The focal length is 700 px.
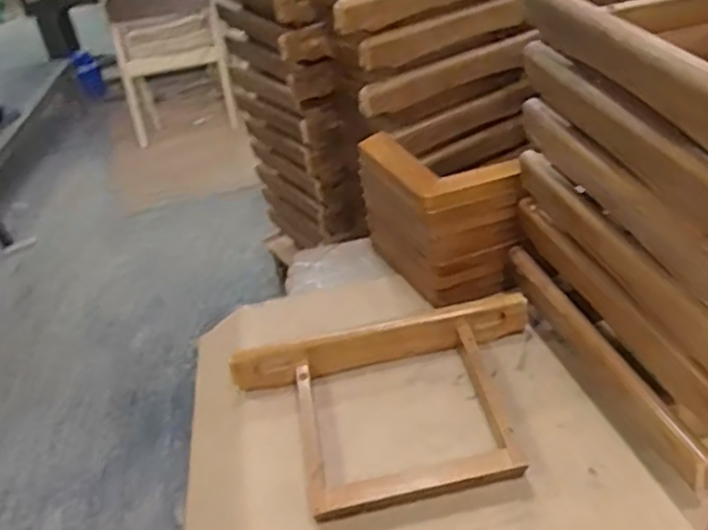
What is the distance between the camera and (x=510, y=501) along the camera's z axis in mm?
928

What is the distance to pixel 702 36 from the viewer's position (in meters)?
0.90

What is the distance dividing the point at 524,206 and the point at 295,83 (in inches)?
29.98

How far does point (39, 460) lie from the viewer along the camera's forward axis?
2107mm

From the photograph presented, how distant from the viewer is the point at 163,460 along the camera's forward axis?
1978 mm

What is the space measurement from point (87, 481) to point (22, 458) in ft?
0.92

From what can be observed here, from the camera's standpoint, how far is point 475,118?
1.60m

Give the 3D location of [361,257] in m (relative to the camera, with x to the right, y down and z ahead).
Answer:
(0.016, -0.017, 1.441)

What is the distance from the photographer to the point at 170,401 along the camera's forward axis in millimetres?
2191

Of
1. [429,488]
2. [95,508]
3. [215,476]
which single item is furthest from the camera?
[95,508]

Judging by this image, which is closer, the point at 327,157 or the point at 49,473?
the point at 327,157

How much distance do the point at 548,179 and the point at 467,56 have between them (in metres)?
0.52

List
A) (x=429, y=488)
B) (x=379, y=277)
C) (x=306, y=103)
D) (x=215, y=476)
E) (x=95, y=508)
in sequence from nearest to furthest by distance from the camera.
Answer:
(x=429, y=488) < (x=215, y=476) < (x=379, y=277) < (x=306, y=103) < (x=95, y=508)

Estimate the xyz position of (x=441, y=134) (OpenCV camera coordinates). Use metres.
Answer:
(0.200, -0.299, 1.584)

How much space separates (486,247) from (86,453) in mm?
1431

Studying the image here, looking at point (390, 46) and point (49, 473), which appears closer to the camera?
point (390, 46)

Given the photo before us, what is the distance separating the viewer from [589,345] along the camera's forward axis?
1002 millimetres

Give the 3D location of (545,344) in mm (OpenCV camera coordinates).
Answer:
(320, 132, 1164)

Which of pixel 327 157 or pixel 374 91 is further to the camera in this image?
pixel 327 157

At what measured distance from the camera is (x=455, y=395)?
3.637 feet

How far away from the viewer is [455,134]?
5.268ft

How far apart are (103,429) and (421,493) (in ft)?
4.84

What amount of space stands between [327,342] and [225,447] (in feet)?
0.77
